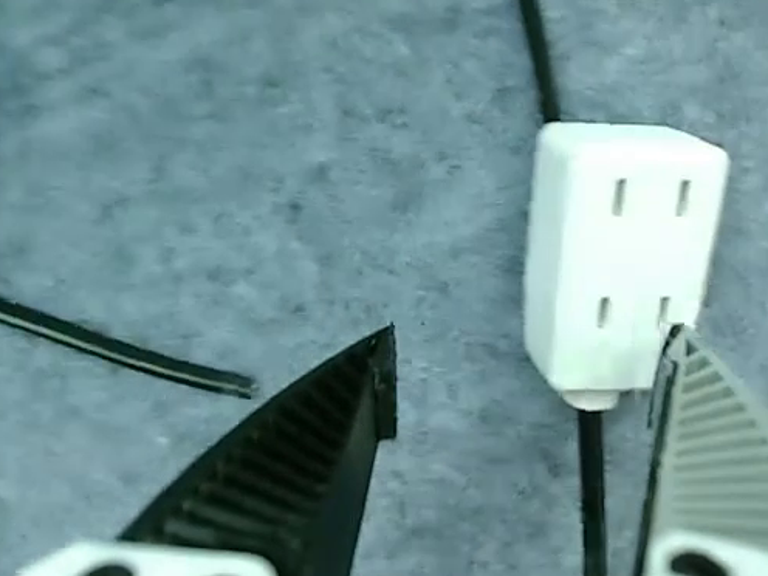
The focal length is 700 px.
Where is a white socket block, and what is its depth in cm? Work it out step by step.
Pixel: (623, 253)
Endpoints: (526, 259), (706, 275)
Span in pixels = sqrt((706 - 526)^2 + (275 - 259)^2) = 181 px
True span: about 3.4 cm
Distance = focal length * true span / span in pixels = 700 * 3.4 / 181 = 13.1 cm
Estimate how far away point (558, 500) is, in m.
0.17
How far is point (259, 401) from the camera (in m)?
0.17
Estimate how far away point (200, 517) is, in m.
0.08
